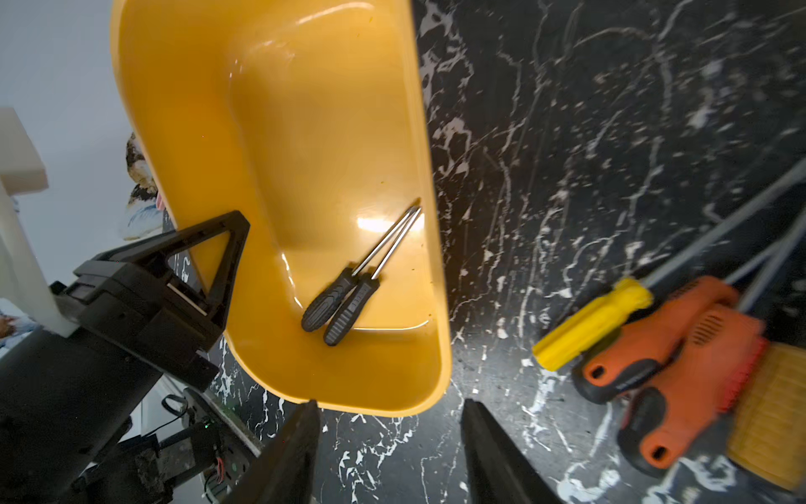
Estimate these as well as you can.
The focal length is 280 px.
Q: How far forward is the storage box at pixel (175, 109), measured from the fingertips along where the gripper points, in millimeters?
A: 132 millimeters
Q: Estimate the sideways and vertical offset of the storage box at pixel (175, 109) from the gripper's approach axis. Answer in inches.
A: left: 5.4 inches, up: 3.4 inches
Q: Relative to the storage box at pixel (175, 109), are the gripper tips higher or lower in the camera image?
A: lower
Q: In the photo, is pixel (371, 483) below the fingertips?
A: yes
